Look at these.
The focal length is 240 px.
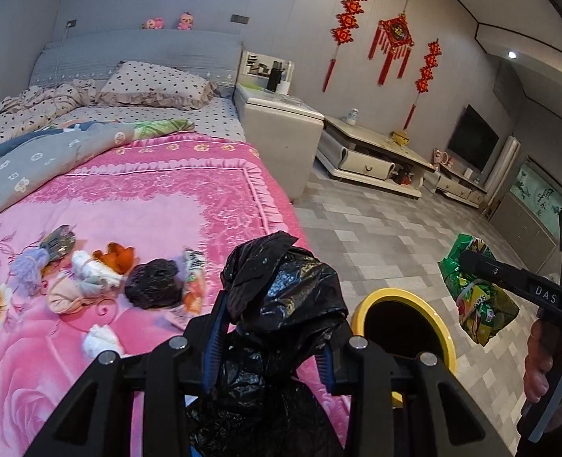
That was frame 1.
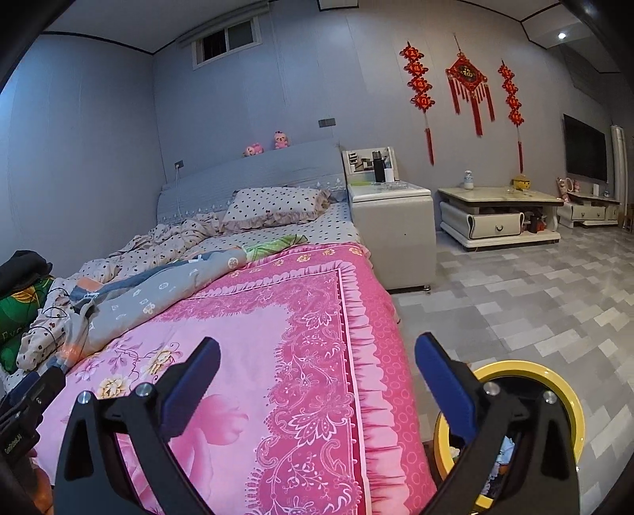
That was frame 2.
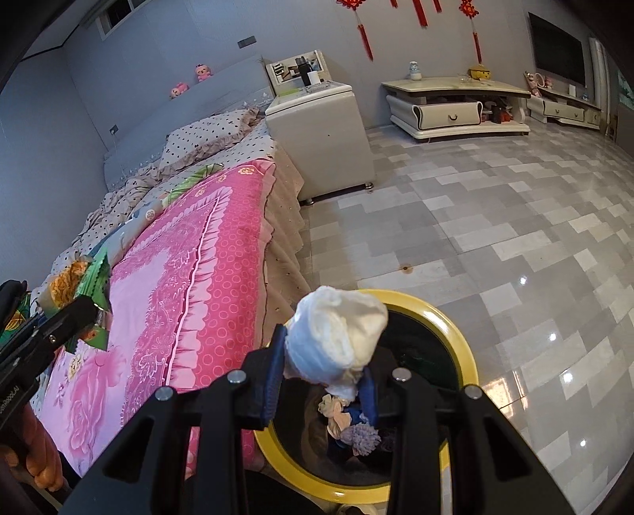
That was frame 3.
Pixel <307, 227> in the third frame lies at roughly 1.243 m from the camera.
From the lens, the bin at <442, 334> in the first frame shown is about 0.422 m away.
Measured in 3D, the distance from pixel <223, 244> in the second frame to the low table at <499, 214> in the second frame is 2.140 m.
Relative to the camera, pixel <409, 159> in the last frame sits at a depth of 1.447 m.
